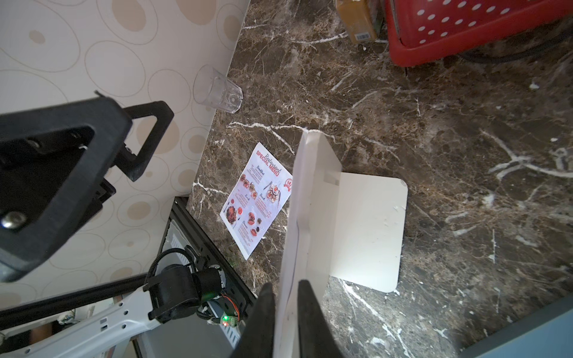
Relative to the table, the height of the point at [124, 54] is 0.20 meters.
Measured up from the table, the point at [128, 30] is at 0.20 meters.
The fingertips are 0.24 meters off the table.
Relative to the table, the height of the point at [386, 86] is 0.00 meters.
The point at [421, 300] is 0.00 meters above the table.
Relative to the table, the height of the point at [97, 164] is 0.30 meters.
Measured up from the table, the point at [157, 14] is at 0.16 meters.
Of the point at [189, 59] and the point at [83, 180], the point at [189, 59] is lower.
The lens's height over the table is 0.32 meters.
